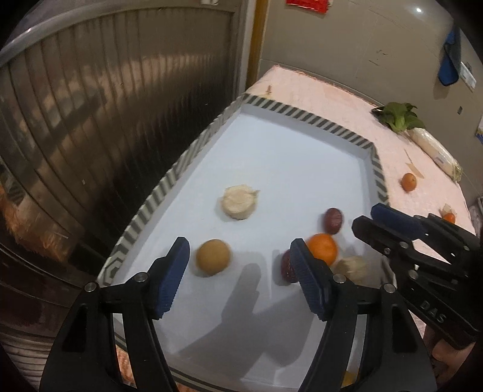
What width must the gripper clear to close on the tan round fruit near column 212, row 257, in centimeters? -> ~2.9 cm
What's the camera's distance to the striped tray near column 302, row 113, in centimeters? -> ~24.8 cm
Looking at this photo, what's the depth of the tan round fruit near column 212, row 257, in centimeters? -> ~12.6 cm
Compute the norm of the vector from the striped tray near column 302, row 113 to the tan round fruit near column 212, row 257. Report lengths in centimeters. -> ~23.7 cm
